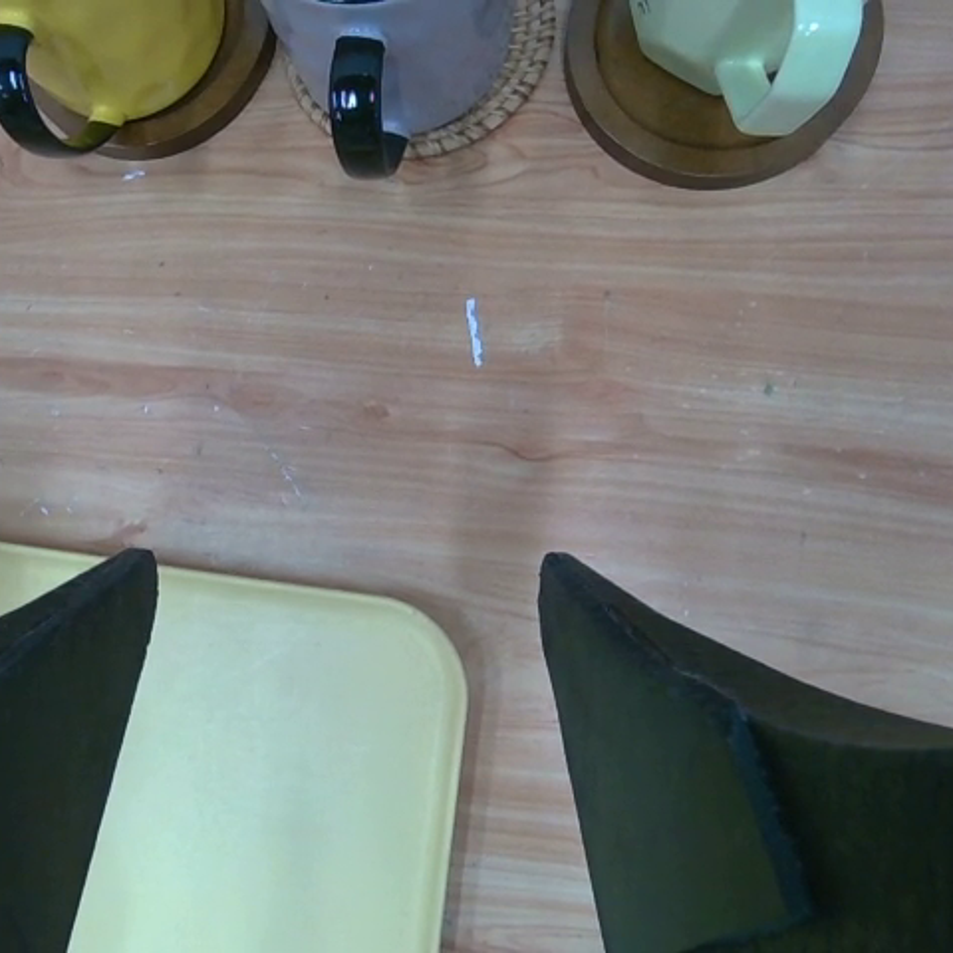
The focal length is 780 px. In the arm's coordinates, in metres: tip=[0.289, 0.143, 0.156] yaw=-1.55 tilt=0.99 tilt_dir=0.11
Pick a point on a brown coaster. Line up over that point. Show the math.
Brown coaster: pixel (668, 130)
Going straight down, the gripper lands at: (413, 568)
Error right in the picture ~ 0.095 m
Error up in the picture ~ 0.158 m
Picture right, in the arm's axes = (cos(yaw), sin(yaw)) = (cos(-1.55), sin(-1.55)) = (0.021, -1.000)
Picture up, in the arm's axes = (-sin(yaw), cos(yaw)) = (1.000, 0.021)
Move = error right * picture right + error up * picture up = 0.095 * (0.021, -1.000) + 0.158 * (1.000, 0.021) = (0.160, -0.092) m
Goal = tip + move = (0.289, 0.143) + (0.160, -0.092) = (0.449, 0.051) m
Distance to move = sqrt(0.160**2 + (-0.092)**2) = 0.185 m
Lined up before moving (within 0.02 m)? 0.185 >= 0.02, so no
